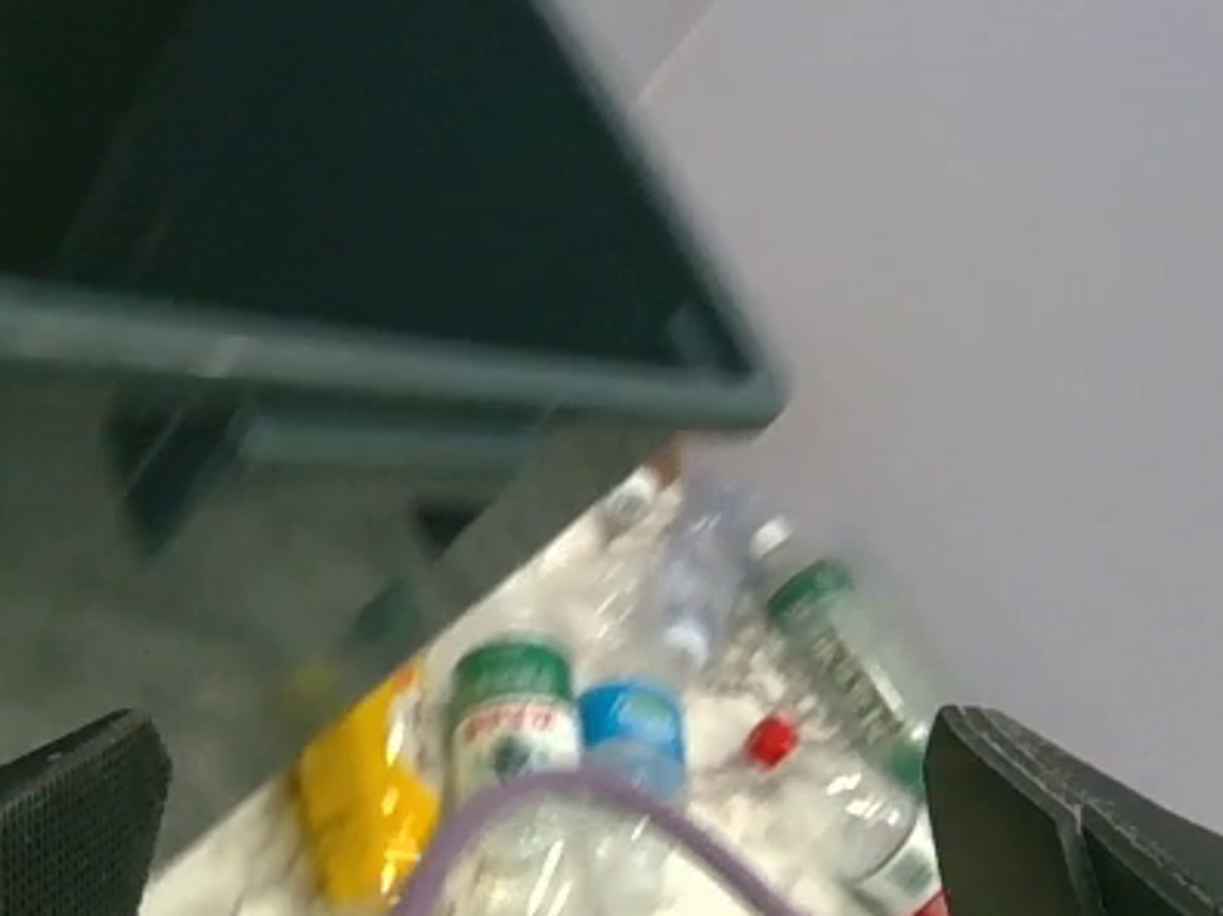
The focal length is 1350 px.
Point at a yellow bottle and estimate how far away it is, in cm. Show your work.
Position in the image: (360, 793)
Opposite edges: (298, 802), (423, 781)
Apparent size = sqrt((423 - 298)^2 + (802 - 781)^2) = 127 px
Actual size: about 5.8 cm
Distance from the camera = focal length * actual size / apparent size = 1350 * 5.8 / 127 = 61.7 cm
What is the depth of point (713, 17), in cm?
95.0
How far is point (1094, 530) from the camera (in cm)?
85.6
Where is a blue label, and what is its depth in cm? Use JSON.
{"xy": [626, 710], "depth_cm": 70.7}
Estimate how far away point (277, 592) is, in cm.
34.4
